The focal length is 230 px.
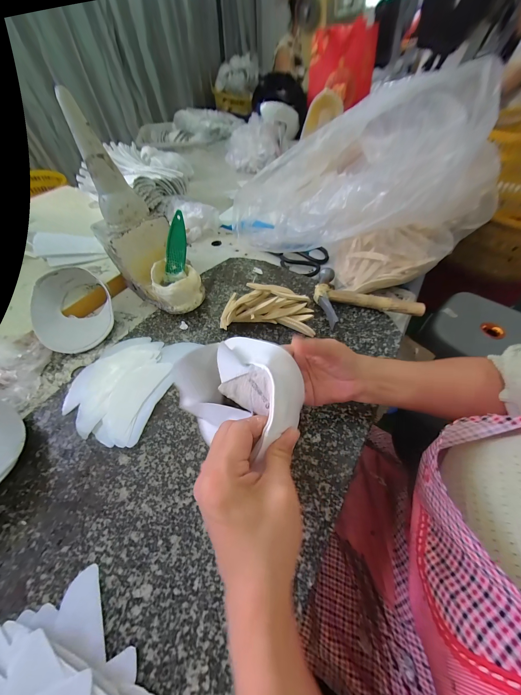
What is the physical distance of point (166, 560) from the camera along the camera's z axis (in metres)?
0.22

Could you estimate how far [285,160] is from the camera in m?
0.49

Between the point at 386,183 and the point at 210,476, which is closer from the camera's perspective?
the point at 210,476

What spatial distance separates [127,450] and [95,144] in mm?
412

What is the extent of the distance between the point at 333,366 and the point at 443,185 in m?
0.35

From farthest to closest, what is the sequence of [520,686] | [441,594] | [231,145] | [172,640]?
[231,145] > [172,640] > [441,594] > [520,686]

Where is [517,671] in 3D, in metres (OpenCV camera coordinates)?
(0.130, 0.164, 0.118)

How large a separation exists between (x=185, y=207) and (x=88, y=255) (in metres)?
0.24

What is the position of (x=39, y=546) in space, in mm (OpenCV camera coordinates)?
(-219, 197, 230)

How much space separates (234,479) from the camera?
13.6cm

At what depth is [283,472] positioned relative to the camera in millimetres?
155

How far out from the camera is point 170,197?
0.65 metres

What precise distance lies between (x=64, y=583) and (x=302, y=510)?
233 mm

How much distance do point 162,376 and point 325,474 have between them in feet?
0.81

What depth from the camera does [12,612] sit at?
206 mm

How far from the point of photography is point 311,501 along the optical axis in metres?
0.25

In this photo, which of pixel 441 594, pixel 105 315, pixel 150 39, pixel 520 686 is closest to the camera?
pixel 520 686

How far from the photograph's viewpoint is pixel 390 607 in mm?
259

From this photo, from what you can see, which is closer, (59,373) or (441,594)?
(441,594)

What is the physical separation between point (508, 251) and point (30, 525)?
174.7 centimetres

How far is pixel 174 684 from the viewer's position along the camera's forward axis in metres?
0.18

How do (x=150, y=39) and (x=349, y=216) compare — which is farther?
(x=150, y=39)

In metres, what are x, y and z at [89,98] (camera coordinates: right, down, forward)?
(-1.133, -1.647, 1.535)
